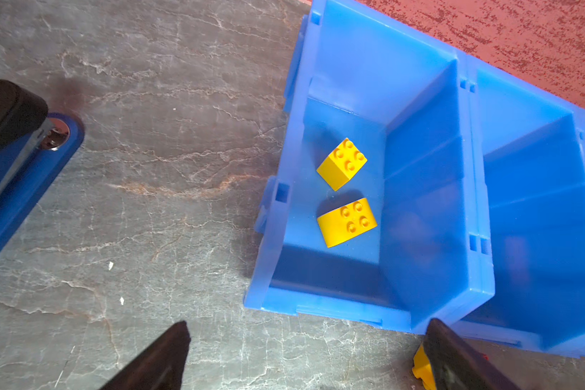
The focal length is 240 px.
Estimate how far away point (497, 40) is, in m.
0.369
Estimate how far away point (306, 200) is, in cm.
26.3
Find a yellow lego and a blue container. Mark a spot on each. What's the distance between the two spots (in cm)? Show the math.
Yellow lego: at (346, 160), depth: about 24.4 cm
Blue container: at (374, 78), depth: about 25.5 cm
Gap across the image: about 8.8 cm
Depth gap = 25.5 - 24.4 = 1.1 cm
Straight-line distance = sqrt(gap across the image^2 + depth gap^2) = sqrt(8.8^2 + 1.1^2) = 8.9 cm
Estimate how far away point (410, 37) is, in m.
0.213
